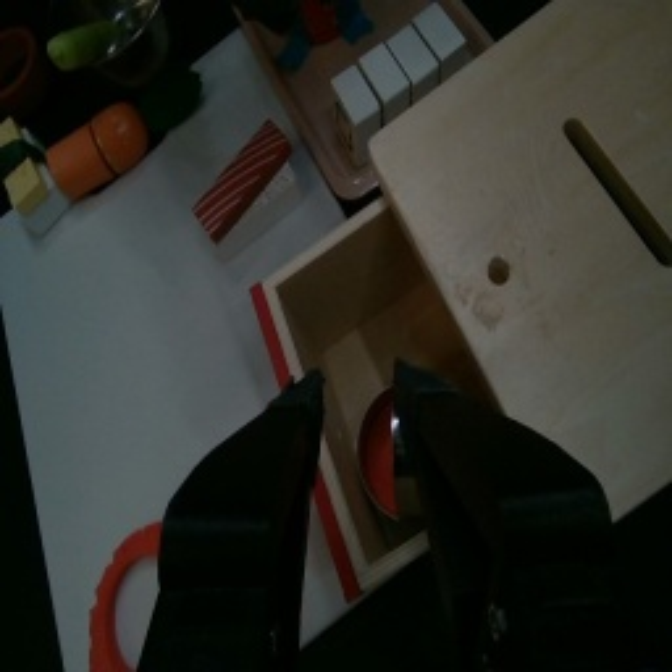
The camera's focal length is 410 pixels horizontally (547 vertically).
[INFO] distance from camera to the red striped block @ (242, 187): 30.0 cm
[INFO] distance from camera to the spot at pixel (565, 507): 7.2 cm
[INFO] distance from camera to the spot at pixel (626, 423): 14.3 cm
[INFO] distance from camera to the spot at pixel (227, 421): 28.4 cm
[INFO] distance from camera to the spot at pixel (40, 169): 37.0 cm
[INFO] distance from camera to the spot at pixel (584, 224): 16.6 cm
